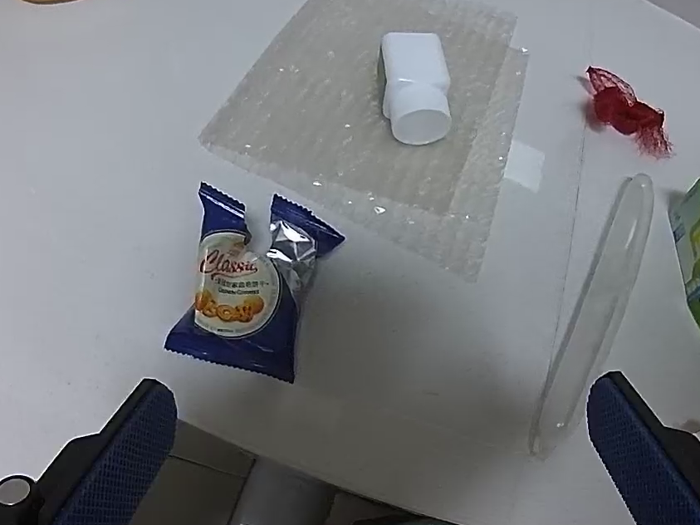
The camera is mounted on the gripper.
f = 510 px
- For moving the blue snack wrapper seen at (241,282) to the white bottle seen at (414,85), state the direction in the image: up or down.
- Up.
- Is the blue snack wrapper seen at (241,282) to the right of the white bottle seen at (414,85) or to the left of it, in the image?
- Left.
- Would a 20mm gap between the fingers be wide enough for the white bottle seen at (414,85)? Reply YES or NO.
- NO.
